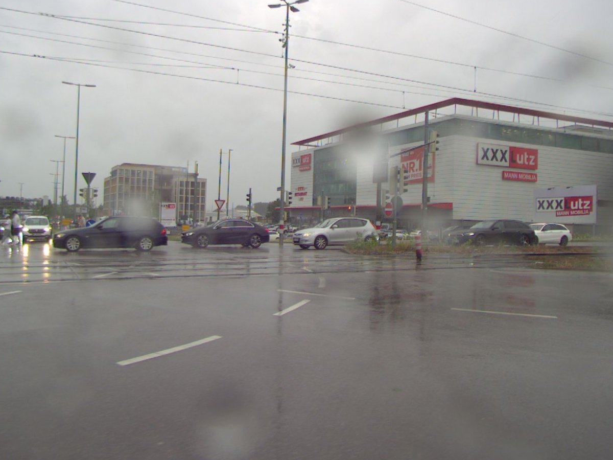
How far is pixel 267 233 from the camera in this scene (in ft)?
84.6

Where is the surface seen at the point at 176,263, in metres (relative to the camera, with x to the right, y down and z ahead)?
(-5.38, 1.35, 20.37)

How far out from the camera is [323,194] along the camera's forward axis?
3415cm

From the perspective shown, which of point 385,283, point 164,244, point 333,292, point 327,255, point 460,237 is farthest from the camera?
point 460,237

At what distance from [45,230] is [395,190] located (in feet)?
74.6

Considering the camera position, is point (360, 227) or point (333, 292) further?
point (360, 227)

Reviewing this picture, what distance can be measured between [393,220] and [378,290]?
295 cm

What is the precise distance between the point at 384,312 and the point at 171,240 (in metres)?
9.55

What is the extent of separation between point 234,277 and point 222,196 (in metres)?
26.7

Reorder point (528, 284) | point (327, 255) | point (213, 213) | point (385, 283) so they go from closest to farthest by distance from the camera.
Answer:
1. point (528, 284)
2. point (385, 283)
3. point (327, 255)
4. point (213, 213)

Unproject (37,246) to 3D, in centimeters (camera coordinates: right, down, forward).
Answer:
(-1731, 105, 3087)

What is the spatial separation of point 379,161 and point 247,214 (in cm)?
906

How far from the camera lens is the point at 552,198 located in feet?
217

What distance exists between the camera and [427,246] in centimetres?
2306

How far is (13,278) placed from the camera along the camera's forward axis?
31.0 ft

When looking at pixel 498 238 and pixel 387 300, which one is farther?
pixel 498 238

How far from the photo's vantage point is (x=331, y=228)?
23.7 m

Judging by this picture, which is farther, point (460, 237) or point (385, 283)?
point (460, 237)

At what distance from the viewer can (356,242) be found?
69.5ft

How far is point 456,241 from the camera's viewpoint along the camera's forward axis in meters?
25.1

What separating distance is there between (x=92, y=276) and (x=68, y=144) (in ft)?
22.7

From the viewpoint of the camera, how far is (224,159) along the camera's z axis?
36.4 metres

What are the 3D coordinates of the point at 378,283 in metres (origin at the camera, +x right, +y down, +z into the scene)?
(3.03, 2.18, 22.17)
